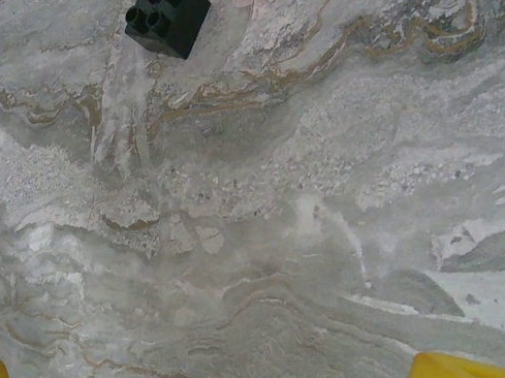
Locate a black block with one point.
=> (167, 12)
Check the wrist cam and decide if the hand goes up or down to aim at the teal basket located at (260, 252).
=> not visible
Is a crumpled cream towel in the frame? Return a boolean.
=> false
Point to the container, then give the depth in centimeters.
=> no container in view
